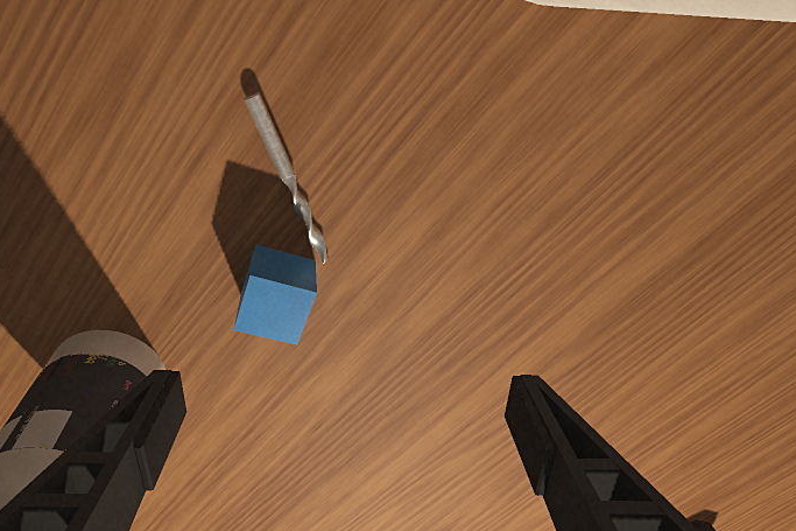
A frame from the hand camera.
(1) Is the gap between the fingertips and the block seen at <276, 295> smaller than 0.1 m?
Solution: Yep.
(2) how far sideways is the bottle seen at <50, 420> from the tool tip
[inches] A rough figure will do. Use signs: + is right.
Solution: -4
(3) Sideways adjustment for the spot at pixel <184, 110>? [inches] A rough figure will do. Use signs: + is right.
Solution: -2
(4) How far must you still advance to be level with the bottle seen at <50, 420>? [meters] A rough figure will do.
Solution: 0.03
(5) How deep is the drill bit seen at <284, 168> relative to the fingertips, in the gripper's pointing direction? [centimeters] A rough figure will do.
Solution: 8
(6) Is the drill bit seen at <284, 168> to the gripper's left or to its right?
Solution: left
